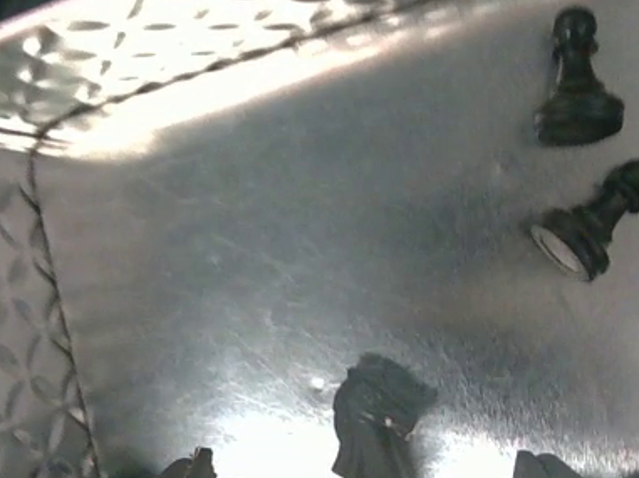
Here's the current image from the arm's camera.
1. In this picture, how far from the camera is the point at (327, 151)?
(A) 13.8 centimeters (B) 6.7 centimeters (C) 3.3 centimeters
A
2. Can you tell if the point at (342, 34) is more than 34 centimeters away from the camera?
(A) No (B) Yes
A
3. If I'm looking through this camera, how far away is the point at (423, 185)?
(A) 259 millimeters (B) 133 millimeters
B
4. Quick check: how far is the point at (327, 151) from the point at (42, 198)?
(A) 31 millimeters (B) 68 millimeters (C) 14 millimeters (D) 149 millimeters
B
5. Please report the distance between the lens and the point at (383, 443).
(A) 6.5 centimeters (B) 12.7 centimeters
B
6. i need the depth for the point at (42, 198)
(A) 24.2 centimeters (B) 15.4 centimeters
B
